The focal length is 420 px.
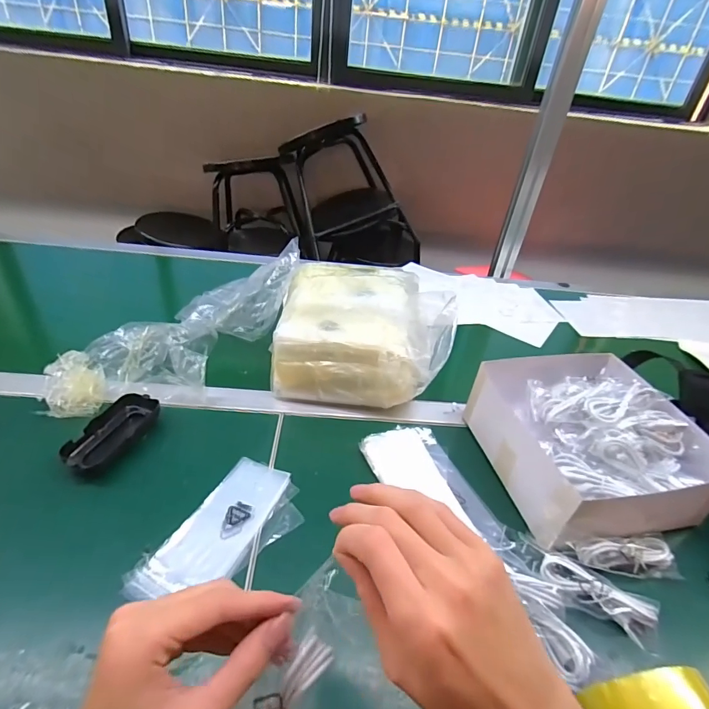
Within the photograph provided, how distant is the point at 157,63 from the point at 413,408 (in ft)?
5.104

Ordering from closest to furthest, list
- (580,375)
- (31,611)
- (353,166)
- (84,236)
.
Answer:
(31,611) → (580,375) → (353,166) → (84,236)

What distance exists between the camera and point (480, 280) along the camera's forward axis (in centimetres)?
93.1

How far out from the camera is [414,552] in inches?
8.31

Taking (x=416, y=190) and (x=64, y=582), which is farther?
(x=416, y=190)

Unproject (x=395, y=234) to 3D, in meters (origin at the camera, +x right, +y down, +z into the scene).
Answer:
(0.166, -0.486, 1.708)

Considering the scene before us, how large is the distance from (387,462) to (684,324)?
2.565 feet

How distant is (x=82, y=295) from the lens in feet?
7.014

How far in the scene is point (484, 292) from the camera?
87.2 centimetres

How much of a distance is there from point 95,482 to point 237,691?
329 millimetres

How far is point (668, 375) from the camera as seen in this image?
0.589m

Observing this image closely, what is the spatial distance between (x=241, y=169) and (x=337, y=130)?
361 millimetres

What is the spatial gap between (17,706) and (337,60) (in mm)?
1725

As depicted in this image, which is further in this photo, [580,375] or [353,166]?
[353,166]

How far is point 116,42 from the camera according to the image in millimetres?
1458

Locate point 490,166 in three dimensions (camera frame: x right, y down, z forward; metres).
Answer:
(0.500, -0.690, 1.543)

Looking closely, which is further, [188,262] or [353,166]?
[188,262]

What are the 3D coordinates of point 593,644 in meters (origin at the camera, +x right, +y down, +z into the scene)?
(0.210, 0.255, 0.370)

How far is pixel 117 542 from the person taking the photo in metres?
0.410

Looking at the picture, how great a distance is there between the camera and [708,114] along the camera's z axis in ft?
5.309

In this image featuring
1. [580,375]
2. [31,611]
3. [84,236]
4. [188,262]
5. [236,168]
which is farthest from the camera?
[84,236]

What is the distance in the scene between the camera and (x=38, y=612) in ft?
1.160

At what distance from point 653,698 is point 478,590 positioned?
0.168 m
